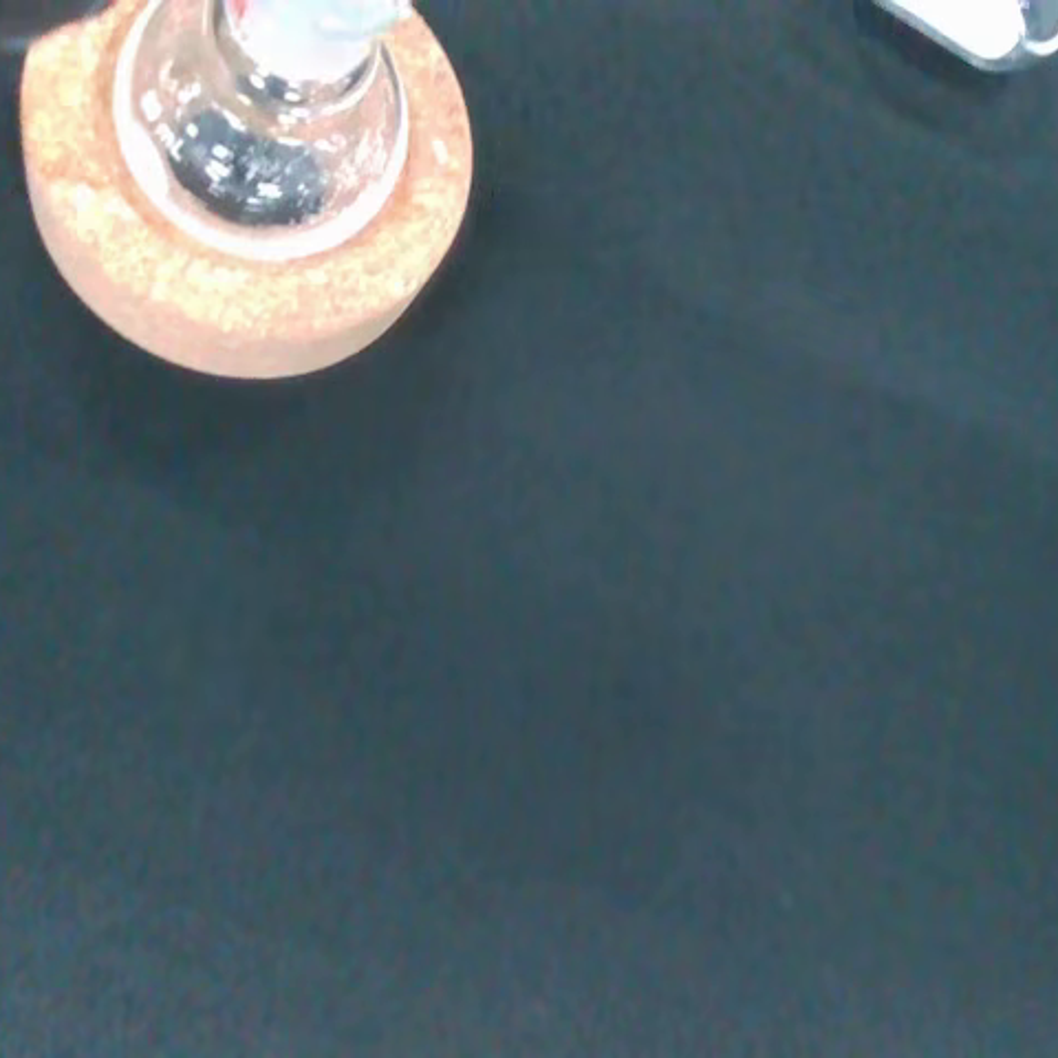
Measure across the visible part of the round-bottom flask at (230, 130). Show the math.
Real span ~ 4.9 cm
Opposite edges: (117, 130), (406, 130)
Span in pixels = 406 - 117 = 289 px
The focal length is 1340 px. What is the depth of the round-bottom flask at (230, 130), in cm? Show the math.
Distance from the camera = focal length * real span / span in pixels = 1340 * 4.9 / 289 = 22.7 cm
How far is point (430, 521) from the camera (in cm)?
27.2
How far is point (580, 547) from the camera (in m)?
0.282
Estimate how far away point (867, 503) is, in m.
0.308
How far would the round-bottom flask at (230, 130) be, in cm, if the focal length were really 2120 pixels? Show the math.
Distance from the camera = focal length * real span / span in pixels = 2120 * 4.9 / 289 = 35.9 cm
